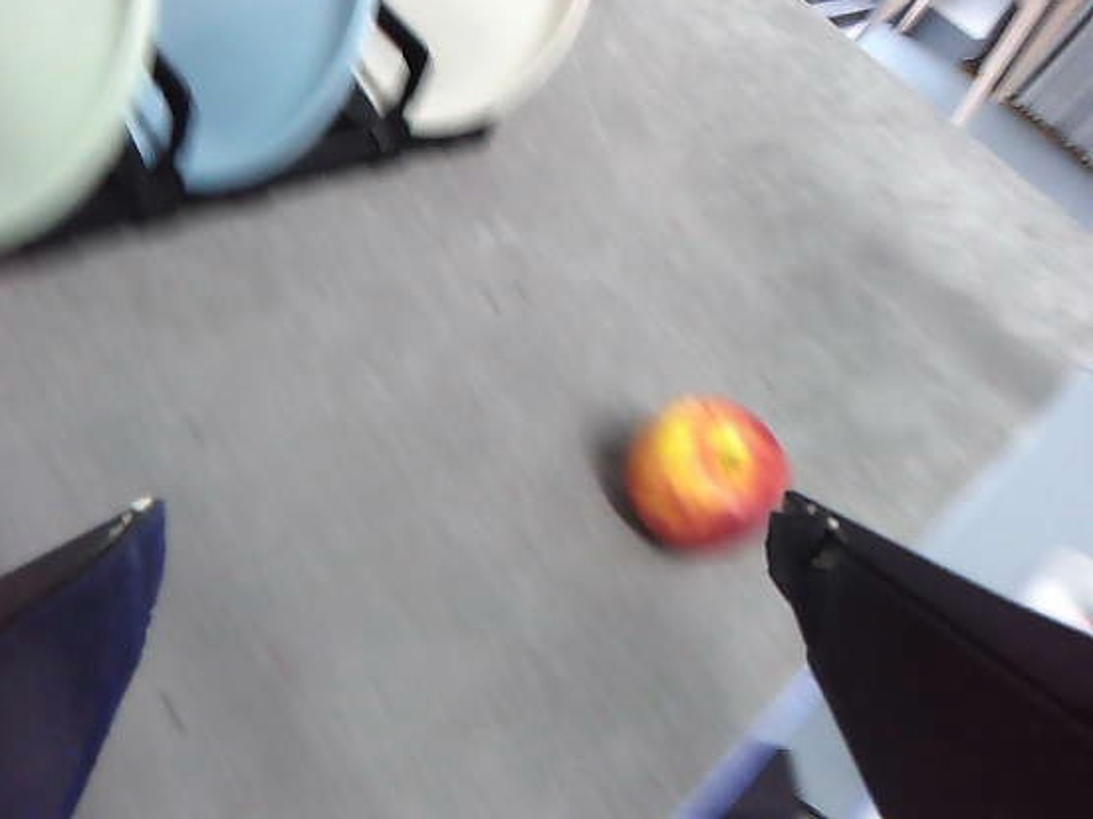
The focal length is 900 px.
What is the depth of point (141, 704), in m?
0.34
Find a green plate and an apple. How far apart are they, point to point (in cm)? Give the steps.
Green plate: pixel (4, 48), depth ≈ 41.9 cm
Apple: pixel (709, 470), depth ≈ 42.1 cm
Gap in the image plane ≈ 38.1 cm
Depth gap = 42.1 - 41.9 = 0.2 cm
Distance = √(gap in the image plane² + depth gap²) = √(38.1² + 0.2²) = 38.1 cm
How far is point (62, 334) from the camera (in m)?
0.42
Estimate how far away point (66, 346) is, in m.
0.42
